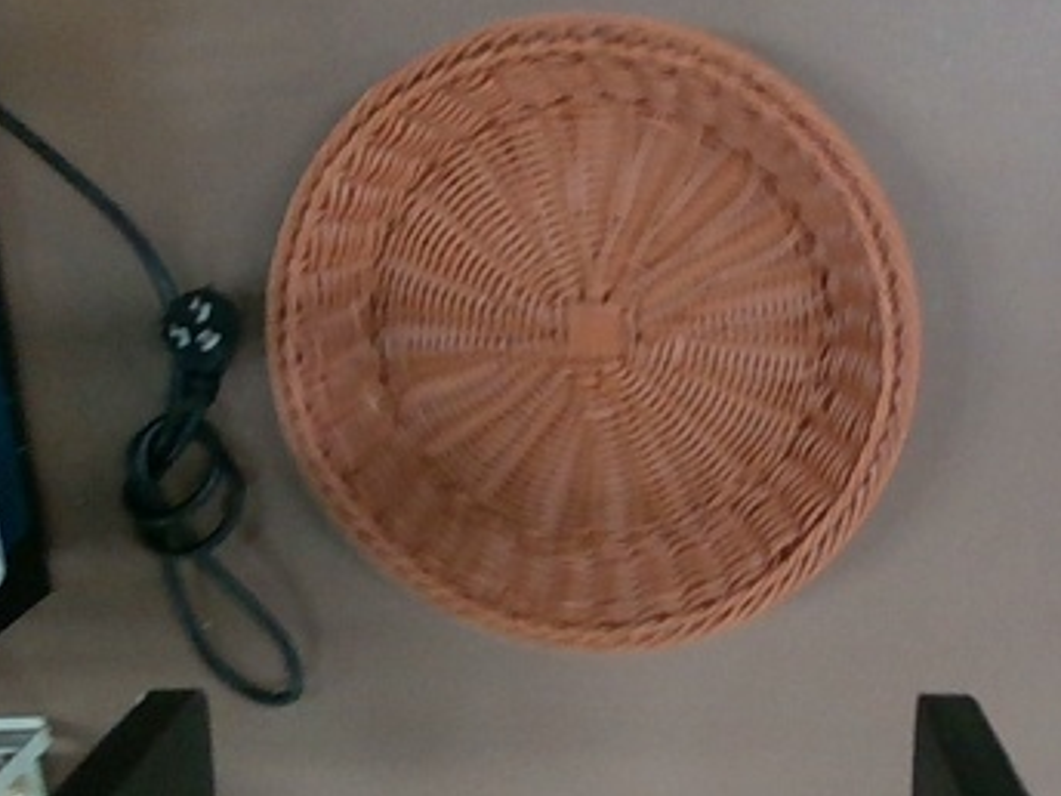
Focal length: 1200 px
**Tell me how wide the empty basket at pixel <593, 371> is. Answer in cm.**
Something like 29.3 centimeters.

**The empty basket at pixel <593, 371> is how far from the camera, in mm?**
Maybe 584 millimeters.

